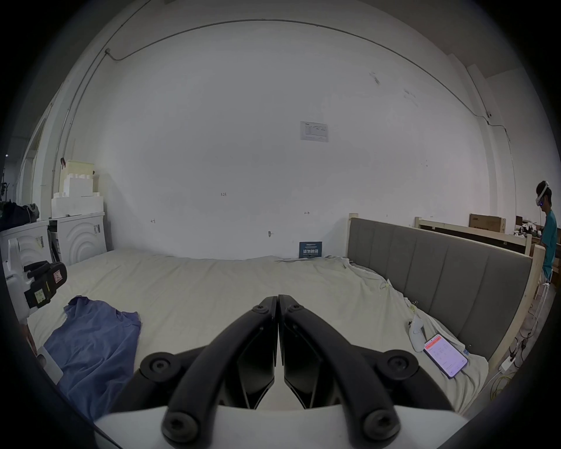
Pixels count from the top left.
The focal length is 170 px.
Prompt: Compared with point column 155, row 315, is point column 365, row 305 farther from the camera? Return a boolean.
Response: True

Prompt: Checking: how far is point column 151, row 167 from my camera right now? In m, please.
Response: Roughly 1.058 metres.

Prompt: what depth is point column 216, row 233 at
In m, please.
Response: The depth is 1.174 metres.

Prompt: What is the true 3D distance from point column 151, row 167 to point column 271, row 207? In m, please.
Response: My estimate is 1.083 metres.

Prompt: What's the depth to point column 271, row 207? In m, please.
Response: Estimated at 1.190 metres.

